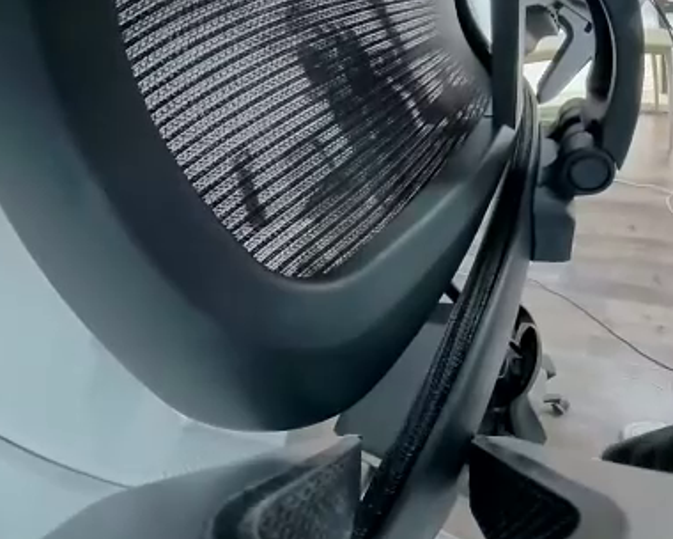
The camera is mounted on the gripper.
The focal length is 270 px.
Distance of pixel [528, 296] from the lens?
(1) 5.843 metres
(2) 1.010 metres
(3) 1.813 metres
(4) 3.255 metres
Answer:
(2)
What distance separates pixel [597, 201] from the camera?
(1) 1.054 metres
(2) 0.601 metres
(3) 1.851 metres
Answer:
(1)
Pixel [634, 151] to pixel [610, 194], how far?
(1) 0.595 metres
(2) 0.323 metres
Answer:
(1)
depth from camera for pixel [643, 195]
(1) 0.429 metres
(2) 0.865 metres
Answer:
(2)
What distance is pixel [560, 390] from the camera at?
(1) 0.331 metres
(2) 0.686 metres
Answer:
(2)
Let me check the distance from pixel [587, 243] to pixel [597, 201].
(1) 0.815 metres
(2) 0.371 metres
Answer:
(2)
